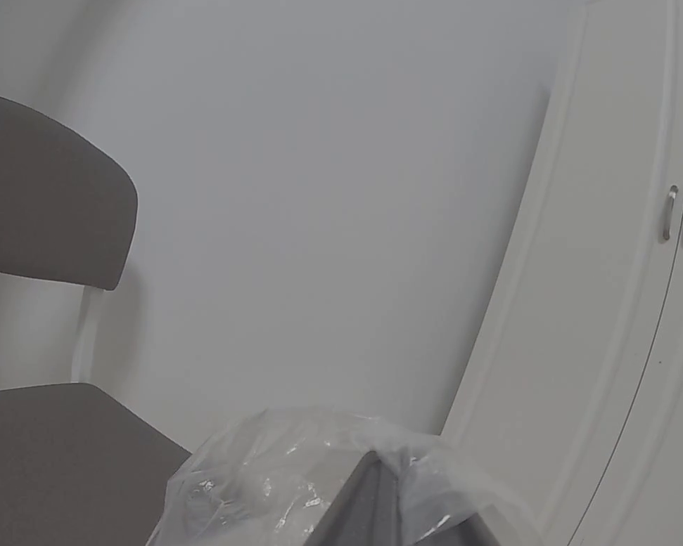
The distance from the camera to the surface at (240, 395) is 82 centimetres.
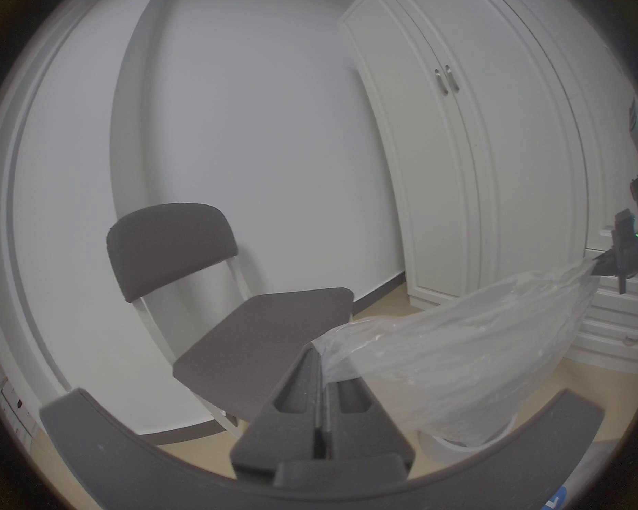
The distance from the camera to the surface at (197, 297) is 64 centimetres.
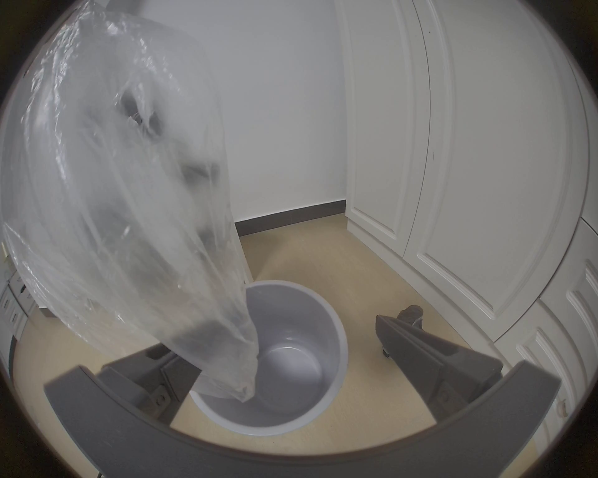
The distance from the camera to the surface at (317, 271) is 63 centimetres.
